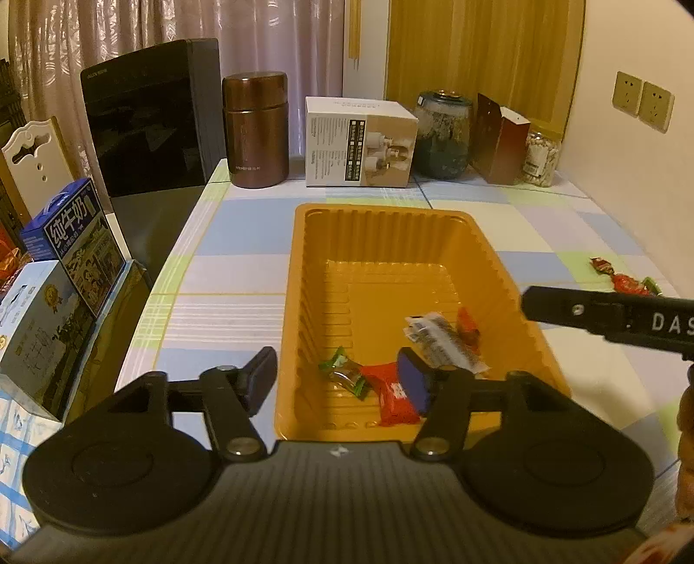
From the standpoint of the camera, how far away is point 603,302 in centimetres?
10.6

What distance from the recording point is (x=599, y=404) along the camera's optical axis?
229 mm

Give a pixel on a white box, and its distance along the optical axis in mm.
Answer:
(360, 147), 496 mm

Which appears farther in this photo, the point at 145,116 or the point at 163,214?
the point at 163,214

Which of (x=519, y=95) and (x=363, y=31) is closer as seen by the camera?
(x=519, y=95)

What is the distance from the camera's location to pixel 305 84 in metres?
1.24

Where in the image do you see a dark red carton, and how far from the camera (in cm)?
(499, 139), 52.3 cm

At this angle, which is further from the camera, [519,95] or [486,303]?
[519,95]

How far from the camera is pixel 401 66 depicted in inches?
21.25

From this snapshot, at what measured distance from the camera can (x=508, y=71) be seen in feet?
1.78

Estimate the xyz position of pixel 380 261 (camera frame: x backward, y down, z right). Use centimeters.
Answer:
(-39.0, -1.6, 5.1)

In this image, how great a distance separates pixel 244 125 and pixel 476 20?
52.1cm

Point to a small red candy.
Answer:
(469, 328)

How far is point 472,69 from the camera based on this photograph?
54.3 centimetres

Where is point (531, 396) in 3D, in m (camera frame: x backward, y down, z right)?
(-0.079, 0.037, 0.058)

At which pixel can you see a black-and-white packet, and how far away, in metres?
(446, 342), 0.269 metres

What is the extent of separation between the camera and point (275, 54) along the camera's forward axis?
3.762ft

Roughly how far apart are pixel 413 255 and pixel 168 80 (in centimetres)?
63.8

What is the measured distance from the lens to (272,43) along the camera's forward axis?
1113 mm

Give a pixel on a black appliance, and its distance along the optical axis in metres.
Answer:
(147,116), 0.595 metres

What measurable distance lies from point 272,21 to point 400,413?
4.832 ft

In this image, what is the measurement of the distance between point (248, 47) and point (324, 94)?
0.41m

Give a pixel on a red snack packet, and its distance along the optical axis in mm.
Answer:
(392, 396), 225 mm
